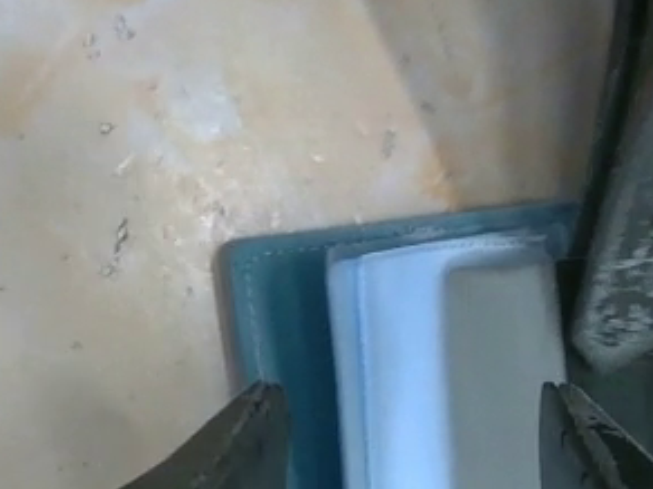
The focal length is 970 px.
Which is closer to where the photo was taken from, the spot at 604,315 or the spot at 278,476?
spot at 278,476
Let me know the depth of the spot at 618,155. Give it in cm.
19.2
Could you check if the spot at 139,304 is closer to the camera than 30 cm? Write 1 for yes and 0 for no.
1
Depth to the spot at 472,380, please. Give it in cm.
20.1
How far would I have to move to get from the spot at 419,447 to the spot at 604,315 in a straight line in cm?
4.8
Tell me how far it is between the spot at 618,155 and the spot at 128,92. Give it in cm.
9.6
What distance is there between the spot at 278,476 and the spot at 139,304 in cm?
6.1
